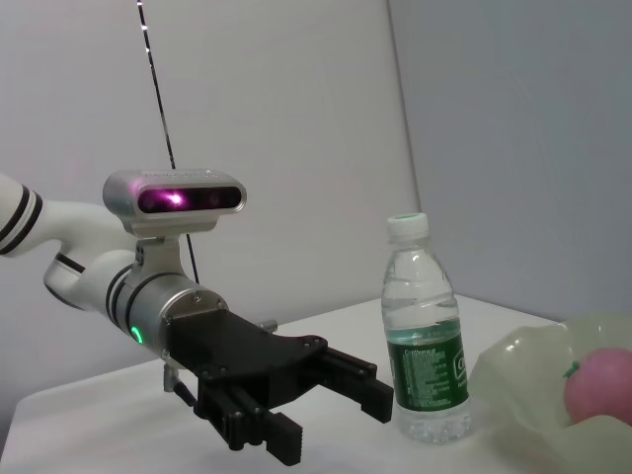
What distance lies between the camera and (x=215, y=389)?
0.320 m

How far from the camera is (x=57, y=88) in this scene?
774 mm

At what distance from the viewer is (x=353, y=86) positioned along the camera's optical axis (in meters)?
0.886

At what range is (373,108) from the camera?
0.897 metres

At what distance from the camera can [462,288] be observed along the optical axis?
2.856 ft

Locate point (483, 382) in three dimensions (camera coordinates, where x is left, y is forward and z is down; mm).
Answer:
(-121, 453, 109)

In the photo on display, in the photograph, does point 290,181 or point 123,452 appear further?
point 290,181

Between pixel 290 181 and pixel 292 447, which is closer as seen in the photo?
pixel 292 447

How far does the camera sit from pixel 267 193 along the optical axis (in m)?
0.871

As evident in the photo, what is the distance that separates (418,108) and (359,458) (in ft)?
1.819

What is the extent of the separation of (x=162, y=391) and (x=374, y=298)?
0.375 meters

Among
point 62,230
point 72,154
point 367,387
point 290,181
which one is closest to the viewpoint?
point 367,387

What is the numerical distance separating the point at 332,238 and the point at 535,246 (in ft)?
1.009

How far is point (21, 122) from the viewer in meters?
0.760

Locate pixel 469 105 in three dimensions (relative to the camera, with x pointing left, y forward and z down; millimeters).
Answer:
(-187, 765, -170)

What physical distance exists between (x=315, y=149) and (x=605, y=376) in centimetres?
55.1

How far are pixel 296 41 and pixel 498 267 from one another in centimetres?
42.2

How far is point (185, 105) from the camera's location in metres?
0.832

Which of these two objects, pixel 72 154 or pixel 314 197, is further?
pixel 314 197

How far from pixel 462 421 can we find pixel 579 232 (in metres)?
0.281

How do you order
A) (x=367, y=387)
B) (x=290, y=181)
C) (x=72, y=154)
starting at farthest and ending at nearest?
(x=290, y=181) → (x=72, y=154) → (x=367, y=387)

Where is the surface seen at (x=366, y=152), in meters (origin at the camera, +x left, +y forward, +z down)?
(-0.067, 0.901, -0.130)

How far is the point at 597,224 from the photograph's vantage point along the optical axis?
0.619 meters
